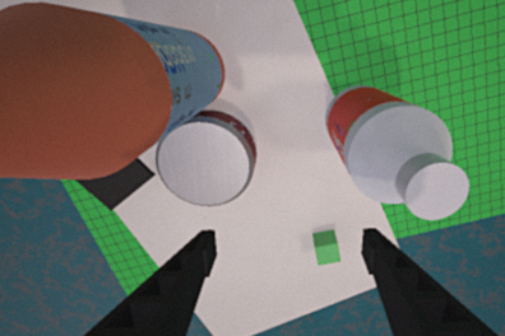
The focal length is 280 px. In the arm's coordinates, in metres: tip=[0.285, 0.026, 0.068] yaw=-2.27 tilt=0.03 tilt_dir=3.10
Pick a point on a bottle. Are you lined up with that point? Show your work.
Bottle: at (395, 151)
Spot straight below the gripper: (286, 141)
Error right in the picture ≈ 0.058 m
Error up in the picture ≈ 0.034 m (measured parallel to the ground, though from here the point appears below the landing spot)
Picture right, in the arm's axes = (cos(yaw), sin(yaw)) = (cos(-2.27), sin(-2.27)) = (-0.644, -0.765)
Picture up, in the arm's axes = (-sin(yaw), cos(yaw)) = (0.765, -0.644)
Move = error right × picture right + error up × picture up = 0.058 × (-0.644, -0.765) + 0.034 × (0.765, -0.644) = (-0.011, -0.066) m
Goal = tip + move = (0.285, 0.026) + (-0.011, -0.066) = (0.274, -0.040) m
Distance to move = √((-0.011)² + (-0.066)²) = 0.067 m
Lined up (within 0.02 m)? 0.067 ≥ 0.02, so no
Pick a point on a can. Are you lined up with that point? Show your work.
Can: at (207, 160)
Spot straight below the gripper: (286, 141)
Error right in the picture ≈ -0.068 m
Error up in the picture ≈ -0.005 m
Picture right, in the arm's axes = (cos(yaw), sin(yaw)) = (cos(-2.27), sin(-2.27)) = (-0.644, -0.765)
Picture up, in the arm's axes = (-sin(yaw), cos(yaw)) = (0.765, -0.644)
Move = error right × picture right + error up × picture up = -0.068 × (-0.644, -0.765) + (-0.005) × (0.765, -0.644) = (0.040, 0.055) m
Goal = tip + move = (0.285, 0.026) + (0.040, 0.055) = (0.325, 0.081) m
Distance to move = √(0.040² + 0.055²) = 0.068 m
Lined up (within 0.02 m)? 0.068 ≥ 0.02, so no
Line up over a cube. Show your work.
Cube: at (326, 247)
Spot straight below the gripper: (286, 141)
Error right in the picture ≈ 0.040 m
Error up in the picture ≈ -0.106 m
Picture right, in the arm's axes = (cos(yaw), sin(yaw)) = (cos(-2.27), sin(-2.27)) = (-0.644, -0.765)
Picture up, in the arm's axes = (-sin(yaw), cos(yaw)) = (0.765, -0.644)
Move = error right × picture right + error up × picture up = 0.040 × (-0.644, -0.765) + (-0.106) × (0.765, -0.644) = (-0.107, 0.038) m
Goal = tip + move = (0.285, 0.026) + (-0.107, 0.038) = (0.178, 0.064) m
Distance to move = √((-0.107)² + 0.038²) = 0.114 m
Lined up already (within 0.02 m)? 0.114 ≥ 0.02, so no
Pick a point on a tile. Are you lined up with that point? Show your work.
Tile: at (118, 184)
Spot straight below the gripper: (286, 141)
Error right in the picture ≈ -0.165 m
Error up in the picture ≈ -0.041 m
Picture right, in the arm's axes = (cos(yaw), sin(yaw)) = (cos(-2.27), sin(-2.27)) = (-0.644, -0.765)
Picture up, in the arm's axes = (-sin(yaw), cos(yaw)) = (0.765, -0.644)
Move = error right × picture right + error up × picture up = -0.165 × (-0.644, -0.765) + (-0.041) × (0.765, -0.644) = (0.075, 0.153) m
Goal = tip + move = (0.285, 0.026) + (0.075, 0.153) = (0.360, 0.179) m
Distance to move = √(0.075² + 0.153²) = 0.170 m
Lined up (within 0.02 m)? 0.170 ≥ 0.02, so no
